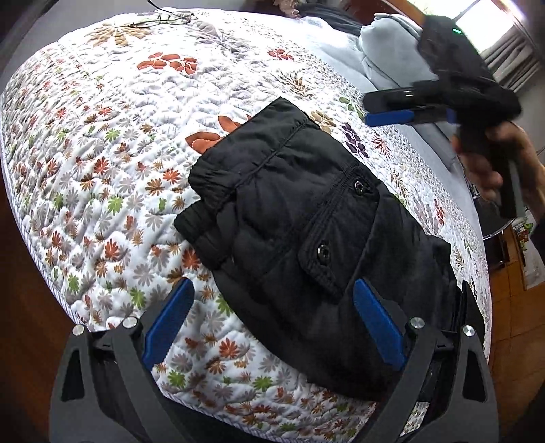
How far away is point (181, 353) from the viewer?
106 mm

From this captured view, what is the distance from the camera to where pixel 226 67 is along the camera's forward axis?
0.24 meters

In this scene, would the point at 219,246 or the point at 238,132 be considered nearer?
the point at 219,246

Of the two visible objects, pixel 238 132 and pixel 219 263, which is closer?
pixel 219 263

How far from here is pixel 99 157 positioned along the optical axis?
11.1 centimetres

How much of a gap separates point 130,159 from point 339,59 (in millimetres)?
904

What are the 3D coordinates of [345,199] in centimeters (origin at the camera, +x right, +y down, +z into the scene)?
(5.6, -1.9, 15.7)

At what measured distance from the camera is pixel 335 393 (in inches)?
5.36

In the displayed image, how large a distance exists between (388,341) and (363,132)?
0.43m

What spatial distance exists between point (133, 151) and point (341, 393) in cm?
25.3

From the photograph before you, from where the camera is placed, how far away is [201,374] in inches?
4.10

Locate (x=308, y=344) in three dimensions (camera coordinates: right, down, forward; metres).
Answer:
(0.021, 0.071, 0.110)

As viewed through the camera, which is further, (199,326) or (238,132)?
(238,132)

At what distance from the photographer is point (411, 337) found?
6.0 centimetres

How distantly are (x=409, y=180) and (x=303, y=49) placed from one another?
0.51 metres

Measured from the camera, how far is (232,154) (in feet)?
0.40

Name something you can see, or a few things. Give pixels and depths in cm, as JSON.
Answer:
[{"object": "black pants", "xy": [299, 245], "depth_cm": 11.7}, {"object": "flowery quilt", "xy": [102, 142], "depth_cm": 11.4}]

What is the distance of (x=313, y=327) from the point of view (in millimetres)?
110
